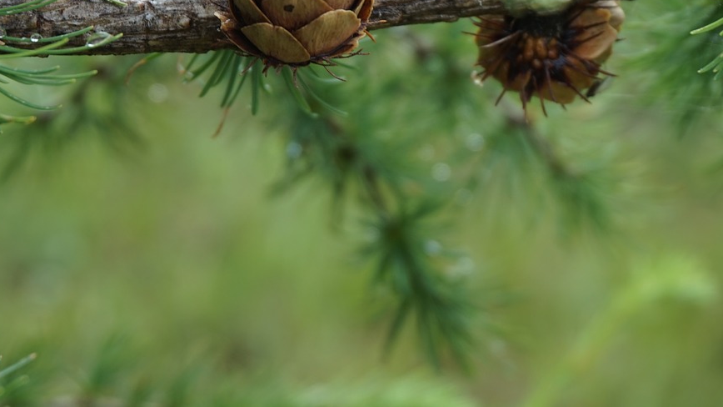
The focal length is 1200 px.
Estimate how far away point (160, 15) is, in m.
0.181
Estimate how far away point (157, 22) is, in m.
0.180
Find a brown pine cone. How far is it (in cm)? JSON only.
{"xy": [550, 51], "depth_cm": 20.3}
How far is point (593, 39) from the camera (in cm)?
20.3
